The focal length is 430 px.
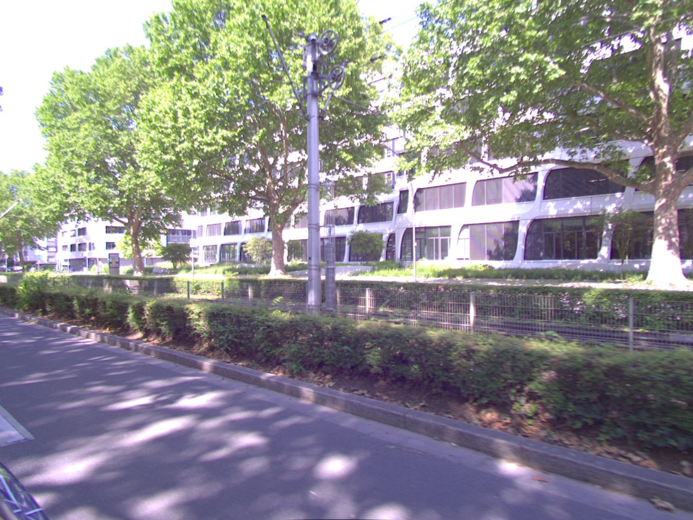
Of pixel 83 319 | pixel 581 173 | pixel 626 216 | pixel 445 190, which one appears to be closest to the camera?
pixel 83 319

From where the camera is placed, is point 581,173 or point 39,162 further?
point 39,162

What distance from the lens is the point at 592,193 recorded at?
30512 mm

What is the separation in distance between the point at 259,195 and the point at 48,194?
2490 cm

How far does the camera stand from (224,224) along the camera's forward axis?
71410 millimetres

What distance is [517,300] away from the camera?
10860mm

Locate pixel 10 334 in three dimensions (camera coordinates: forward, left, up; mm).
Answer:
(9699, 7607, -1645)

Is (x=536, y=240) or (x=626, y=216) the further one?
(x=536, y=240)

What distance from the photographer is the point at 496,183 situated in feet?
115

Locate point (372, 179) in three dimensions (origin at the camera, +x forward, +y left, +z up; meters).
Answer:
(32.58, -1.97, 5.89)

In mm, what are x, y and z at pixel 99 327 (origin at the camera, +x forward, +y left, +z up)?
(10060, 5790, -1541)

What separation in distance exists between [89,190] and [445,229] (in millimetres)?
40689

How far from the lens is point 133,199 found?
44.6 metres

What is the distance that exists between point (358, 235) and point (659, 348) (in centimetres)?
3038

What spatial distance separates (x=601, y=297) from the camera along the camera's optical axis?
376 inches

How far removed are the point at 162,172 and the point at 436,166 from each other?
21.5 meters

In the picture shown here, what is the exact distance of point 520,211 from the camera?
33680 mm

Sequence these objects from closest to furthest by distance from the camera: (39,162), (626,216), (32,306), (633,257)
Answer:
(32,306), (626,216), (633,257), (39,162)

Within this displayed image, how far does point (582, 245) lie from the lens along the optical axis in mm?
36849

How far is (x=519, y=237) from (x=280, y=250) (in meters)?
19.0

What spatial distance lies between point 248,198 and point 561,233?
2458 cm

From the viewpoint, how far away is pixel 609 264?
24174 mm

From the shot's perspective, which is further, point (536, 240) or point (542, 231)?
point (536, 240)
